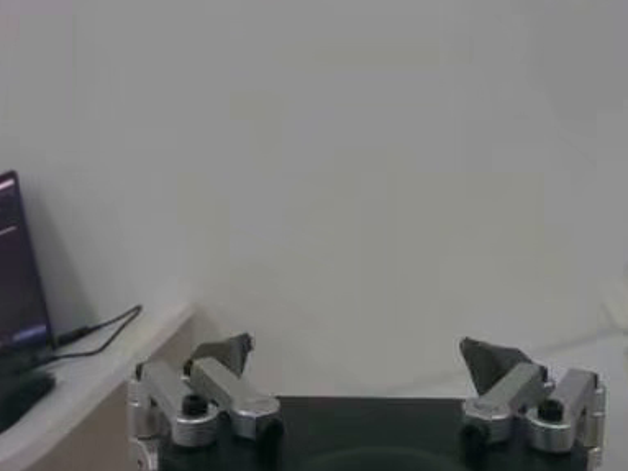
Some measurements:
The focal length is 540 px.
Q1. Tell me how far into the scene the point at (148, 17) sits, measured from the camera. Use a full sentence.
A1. The distance between the lens and the point at (148, 17) is 69.5 centimeters.

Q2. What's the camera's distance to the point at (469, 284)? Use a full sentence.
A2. Relative to the camera, the point at (469, 284) sits at a depth of 68.3 centimeters.

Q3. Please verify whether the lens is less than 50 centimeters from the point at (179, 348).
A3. no

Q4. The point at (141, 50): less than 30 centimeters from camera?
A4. no

